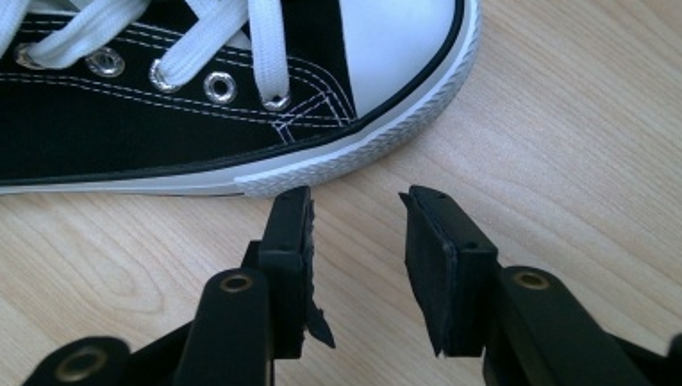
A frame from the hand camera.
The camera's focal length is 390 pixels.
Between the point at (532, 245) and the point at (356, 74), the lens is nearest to the point at (356, 74).
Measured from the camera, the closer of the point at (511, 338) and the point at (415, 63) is the point at (511, 338).
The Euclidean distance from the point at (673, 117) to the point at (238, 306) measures nineteen centimetres.
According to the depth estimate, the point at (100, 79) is eleven centimetres from the camera.
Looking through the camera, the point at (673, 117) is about seventeen centimetres away.
